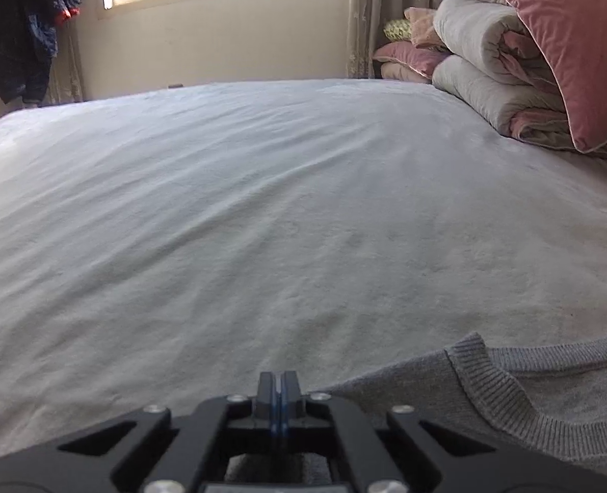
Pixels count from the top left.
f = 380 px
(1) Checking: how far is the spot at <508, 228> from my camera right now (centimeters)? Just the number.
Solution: 31.9
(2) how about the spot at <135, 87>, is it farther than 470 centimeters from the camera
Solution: No.
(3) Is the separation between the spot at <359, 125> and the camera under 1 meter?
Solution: Yes.
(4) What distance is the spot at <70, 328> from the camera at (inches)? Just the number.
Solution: 8.0
